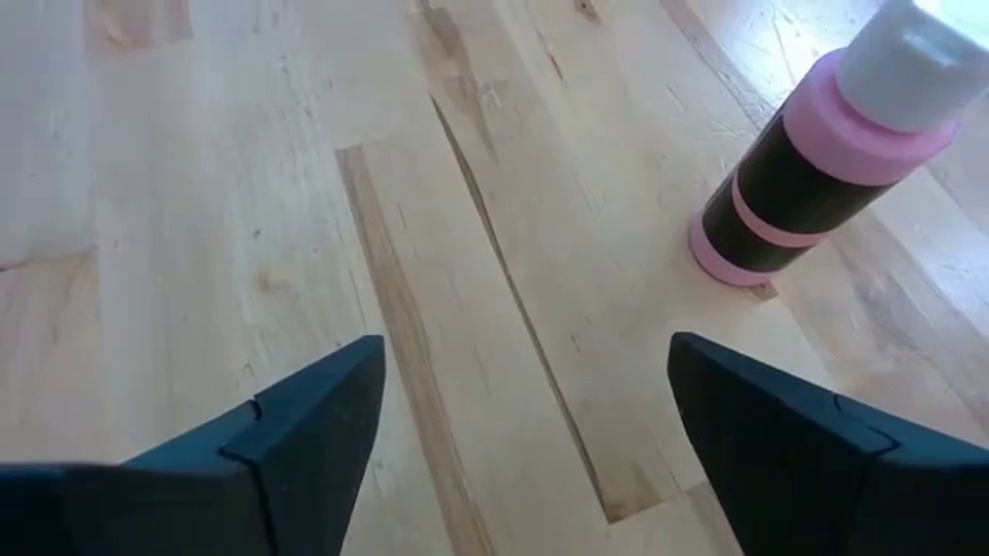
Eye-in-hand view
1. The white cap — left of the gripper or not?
no
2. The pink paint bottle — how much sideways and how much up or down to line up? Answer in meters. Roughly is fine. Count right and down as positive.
+0.07, -0.05
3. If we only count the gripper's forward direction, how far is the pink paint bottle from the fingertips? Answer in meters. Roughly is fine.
0.02
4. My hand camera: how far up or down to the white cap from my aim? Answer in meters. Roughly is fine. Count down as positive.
-0.06
